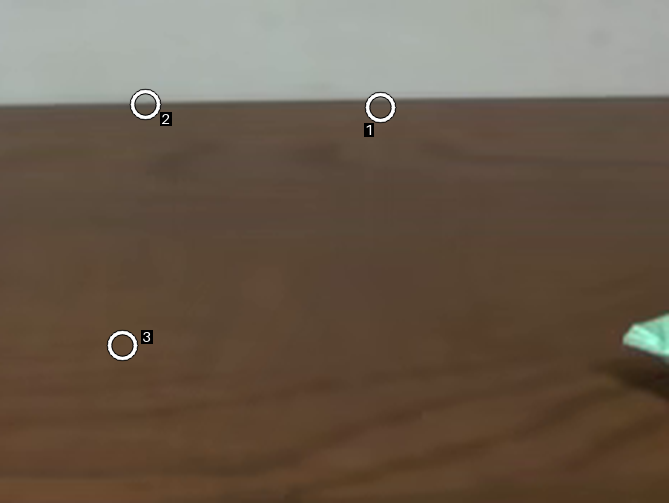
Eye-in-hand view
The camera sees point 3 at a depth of 15.4 inches.
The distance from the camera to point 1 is 24.1 inches.
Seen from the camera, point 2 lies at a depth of 23.2 inches.
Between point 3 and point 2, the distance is 9.5 inches.
